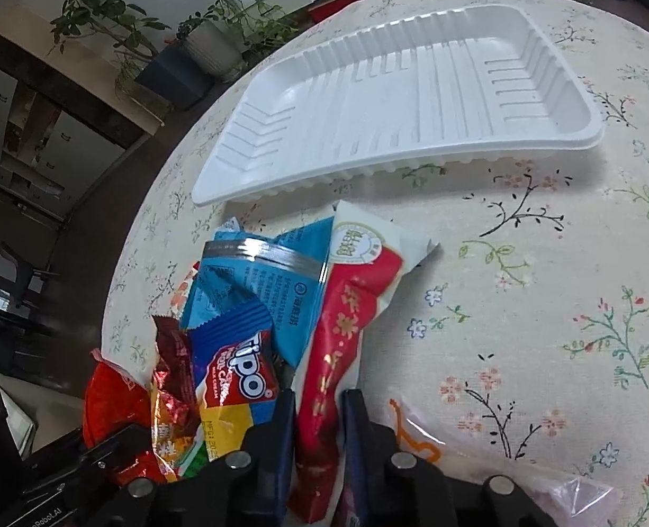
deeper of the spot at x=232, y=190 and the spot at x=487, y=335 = The spot at x=232, y=190
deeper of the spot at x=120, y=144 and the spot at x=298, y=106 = The spot at x=120, y=144
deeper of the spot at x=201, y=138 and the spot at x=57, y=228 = The spot at x=57, y=228
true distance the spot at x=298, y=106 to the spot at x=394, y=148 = 0.16 m
